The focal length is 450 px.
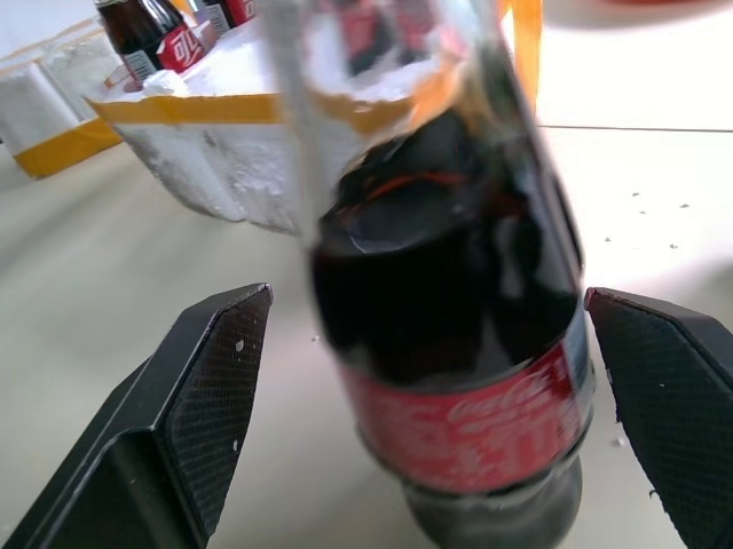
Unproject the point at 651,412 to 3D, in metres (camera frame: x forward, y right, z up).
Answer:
(0.074, 0.048, -0.023)

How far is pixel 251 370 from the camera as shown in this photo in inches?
3.37

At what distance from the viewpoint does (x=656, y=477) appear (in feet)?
0.236

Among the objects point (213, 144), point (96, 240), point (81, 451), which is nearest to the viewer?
point (81, 451)

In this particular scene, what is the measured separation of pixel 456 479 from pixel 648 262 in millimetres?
140

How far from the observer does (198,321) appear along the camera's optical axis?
0.236 ft

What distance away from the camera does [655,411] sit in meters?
0.072

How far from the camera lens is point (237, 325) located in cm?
7.9

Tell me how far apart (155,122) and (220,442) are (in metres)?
0.236

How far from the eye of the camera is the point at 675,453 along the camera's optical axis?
0.068 m

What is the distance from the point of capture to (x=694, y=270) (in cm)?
16.5

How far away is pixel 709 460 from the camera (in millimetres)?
62

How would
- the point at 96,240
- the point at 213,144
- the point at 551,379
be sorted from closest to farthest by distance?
the point at 551,379, the point at 213,144, the point at 96,240

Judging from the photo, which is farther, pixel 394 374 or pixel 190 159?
pixel 190 159

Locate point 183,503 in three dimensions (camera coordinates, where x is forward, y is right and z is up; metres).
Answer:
(0.062, -0.024, -0.032)

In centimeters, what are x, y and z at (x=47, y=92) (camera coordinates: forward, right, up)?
(46.6, -32.6, 18.9)

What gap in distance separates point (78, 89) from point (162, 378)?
53.8 centimetres

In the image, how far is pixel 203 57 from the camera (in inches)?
11.37

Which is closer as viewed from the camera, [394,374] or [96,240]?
[394,374]

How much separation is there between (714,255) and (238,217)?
0.809 feet

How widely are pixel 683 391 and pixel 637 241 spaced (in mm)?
136

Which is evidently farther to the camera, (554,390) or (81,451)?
(554,390)

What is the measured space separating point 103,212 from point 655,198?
1.271ft
